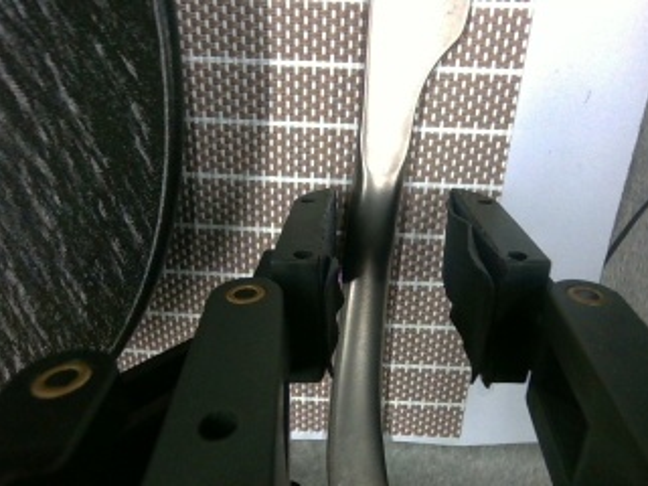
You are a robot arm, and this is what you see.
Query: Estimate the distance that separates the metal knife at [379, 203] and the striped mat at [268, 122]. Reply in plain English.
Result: 31 millimeters or so.
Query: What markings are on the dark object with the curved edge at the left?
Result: It has pale, slanted streaks across its black surface.
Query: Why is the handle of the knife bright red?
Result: It isn't red; it's silvery metal.
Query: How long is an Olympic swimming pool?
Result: 50 metres
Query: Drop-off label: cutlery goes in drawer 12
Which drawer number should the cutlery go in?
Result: Drawer 12
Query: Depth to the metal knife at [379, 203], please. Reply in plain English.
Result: Somewhere near 103 millimeters.
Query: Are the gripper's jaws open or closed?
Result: The gripper is open, with a clear gap between its jaws.
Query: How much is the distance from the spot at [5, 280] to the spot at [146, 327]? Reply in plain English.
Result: I get 34 millimeters.
